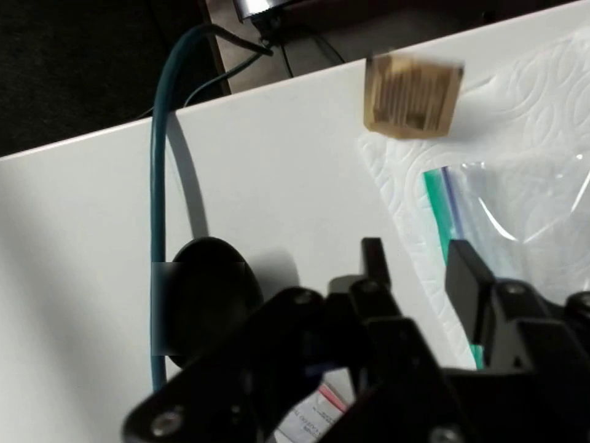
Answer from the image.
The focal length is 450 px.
Distance of the paper towel located at column 568, row 101 from the lens? In cm, please. Format: JSON Answer: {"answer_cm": 25.2}
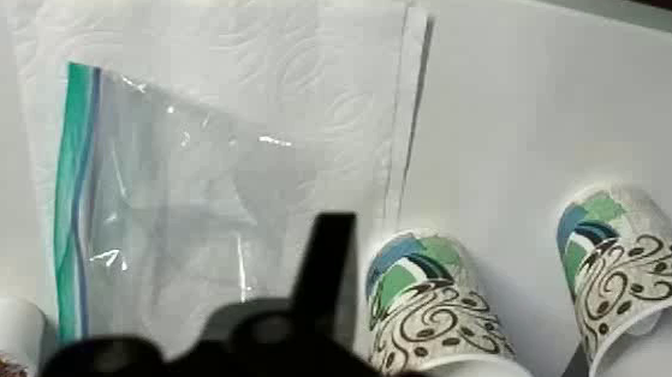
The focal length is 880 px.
Distance of the plastic bag located at column 167, row 211 from the lens? In cm, please. Format: JSON Answer: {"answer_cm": 47.4}
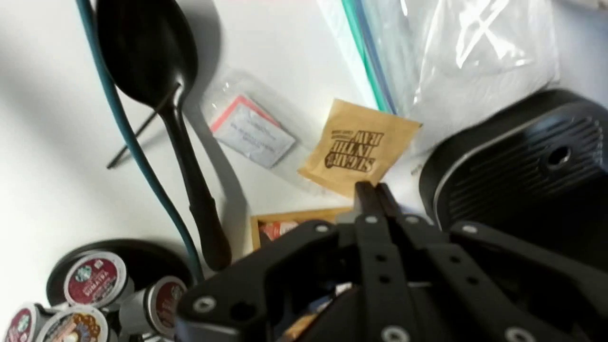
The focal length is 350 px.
Distance of the spot at column 469, row 37 from the lens? In cm, please. Format: JSON Answer: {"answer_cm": 31.1}
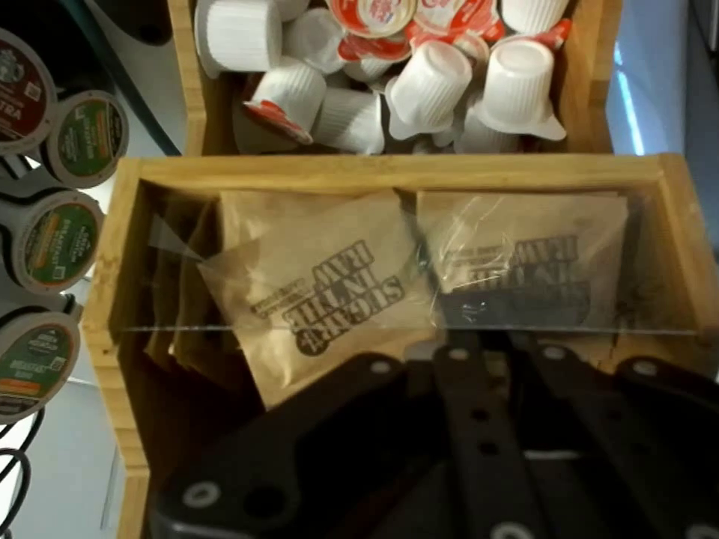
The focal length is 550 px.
Distance of the spot at column 628, row 440 from the lens? In cm, please. Format: JSON Answer: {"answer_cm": 8.9}
